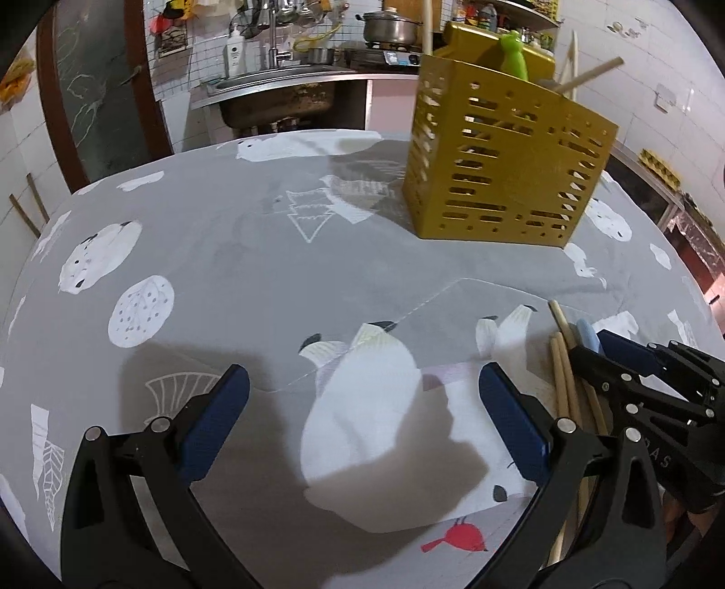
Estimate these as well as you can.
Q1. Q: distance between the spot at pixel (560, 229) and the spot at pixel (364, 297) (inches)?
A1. 7.2 inches.

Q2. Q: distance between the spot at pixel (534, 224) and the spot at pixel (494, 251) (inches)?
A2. 1.8 inches.

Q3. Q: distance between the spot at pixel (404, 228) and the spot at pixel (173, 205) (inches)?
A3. 8.6 inches.

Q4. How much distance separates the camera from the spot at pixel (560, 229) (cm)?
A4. 19.7 centimeters.

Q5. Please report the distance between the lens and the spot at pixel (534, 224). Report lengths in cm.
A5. 19.4 centimeters.

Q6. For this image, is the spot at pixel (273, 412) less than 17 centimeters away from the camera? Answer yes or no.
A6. Yes.

